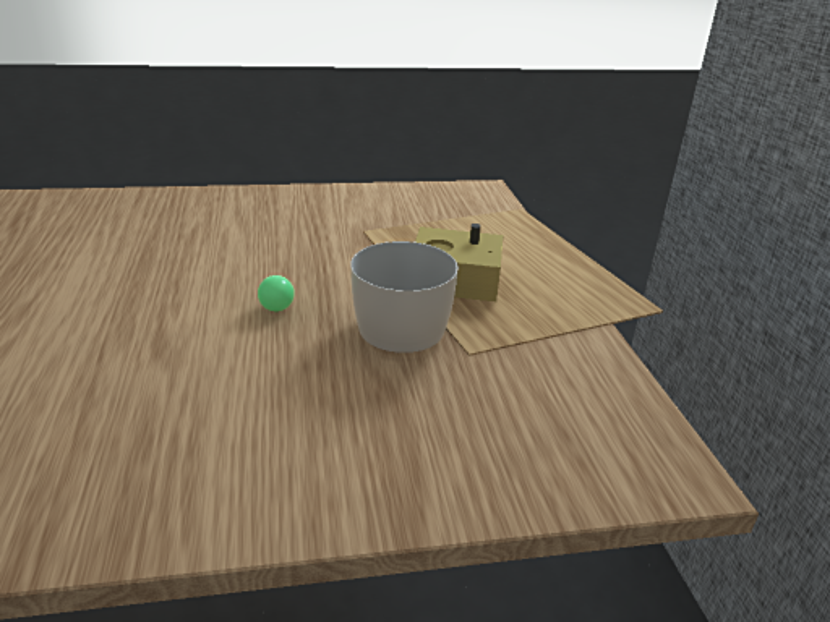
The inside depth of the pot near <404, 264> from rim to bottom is 78 millimeters.
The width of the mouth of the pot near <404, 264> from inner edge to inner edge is 115 millimeters.
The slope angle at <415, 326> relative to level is 83°.
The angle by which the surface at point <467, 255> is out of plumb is 89°.
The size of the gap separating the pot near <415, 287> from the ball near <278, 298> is 79 millimeters.
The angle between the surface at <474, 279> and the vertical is 0°.
